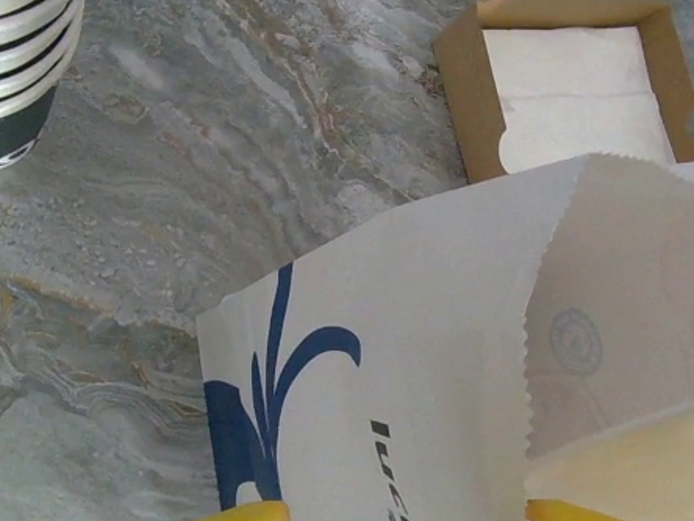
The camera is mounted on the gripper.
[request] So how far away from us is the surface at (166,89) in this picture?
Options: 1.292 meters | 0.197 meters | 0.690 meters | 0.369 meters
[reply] 0.369 meters
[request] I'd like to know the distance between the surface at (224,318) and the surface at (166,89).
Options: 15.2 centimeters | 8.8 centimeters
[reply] 15.2 centimeters
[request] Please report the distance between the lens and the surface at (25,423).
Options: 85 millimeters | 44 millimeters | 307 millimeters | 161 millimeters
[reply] 307 millimeters
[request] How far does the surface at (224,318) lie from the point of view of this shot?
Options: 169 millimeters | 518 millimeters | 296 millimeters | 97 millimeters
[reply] 296 millimeters
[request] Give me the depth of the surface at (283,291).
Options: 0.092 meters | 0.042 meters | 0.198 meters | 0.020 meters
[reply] 0.198 meters
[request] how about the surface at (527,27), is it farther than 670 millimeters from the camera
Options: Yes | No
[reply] No
